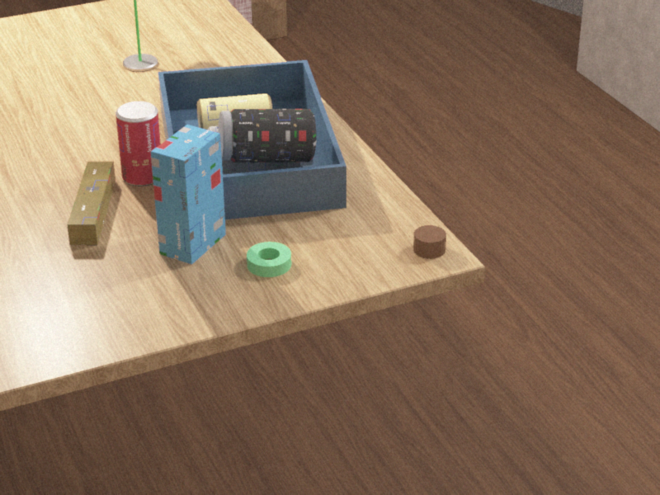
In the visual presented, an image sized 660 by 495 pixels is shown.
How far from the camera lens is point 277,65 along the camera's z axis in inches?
95.09

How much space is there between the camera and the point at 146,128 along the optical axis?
2.158 metres

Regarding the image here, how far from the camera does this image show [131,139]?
2164 millimetres

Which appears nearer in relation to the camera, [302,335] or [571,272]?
[302,335]

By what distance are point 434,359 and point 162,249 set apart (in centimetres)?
123.8

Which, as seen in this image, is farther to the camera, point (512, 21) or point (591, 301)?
point (512, 21)

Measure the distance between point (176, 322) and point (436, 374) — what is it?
1295mm

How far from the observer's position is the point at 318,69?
14.474 ft

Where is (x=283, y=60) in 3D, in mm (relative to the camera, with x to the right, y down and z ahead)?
(-87, -350, 2600)

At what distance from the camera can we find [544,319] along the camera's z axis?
3.277 meters

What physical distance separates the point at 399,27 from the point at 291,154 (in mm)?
2627

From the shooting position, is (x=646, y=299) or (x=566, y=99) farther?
(x=566, y=99)

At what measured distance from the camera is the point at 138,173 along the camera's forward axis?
2197 mm

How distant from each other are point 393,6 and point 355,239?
113.34 inches

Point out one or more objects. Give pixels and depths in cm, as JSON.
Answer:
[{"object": "cap", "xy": [429, 242], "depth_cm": 202.0}, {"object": "box", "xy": [91, 204], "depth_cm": 209.9}]

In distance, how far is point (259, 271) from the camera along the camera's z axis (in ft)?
6.545

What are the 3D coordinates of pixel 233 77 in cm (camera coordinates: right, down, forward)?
(-16.7, -29.6, 241.3)

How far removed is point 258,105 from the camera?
7.583ft
